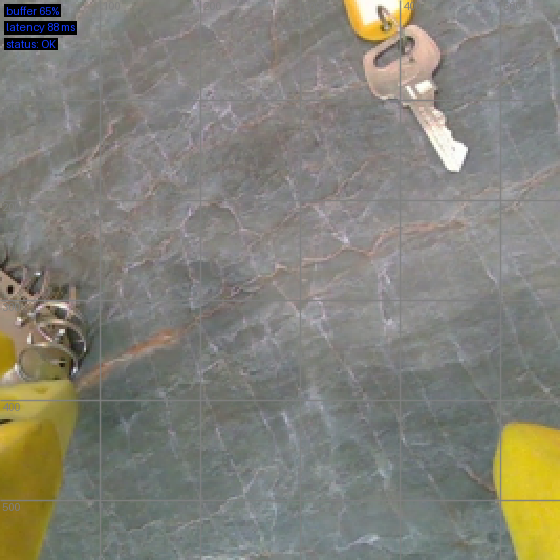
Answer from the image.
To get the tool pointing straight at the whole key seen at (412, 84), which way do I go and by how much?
Right 4.5 centimeters / up 5.0 centimeters.

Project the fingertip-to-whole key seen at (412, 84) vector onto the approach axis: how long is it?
About 10.8 centimeters.

